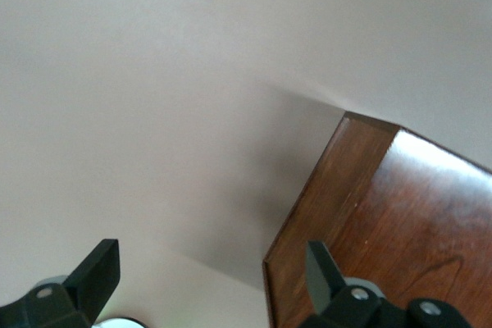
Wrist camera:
- fingertips to the box near (376, 223) (millimeters): 316
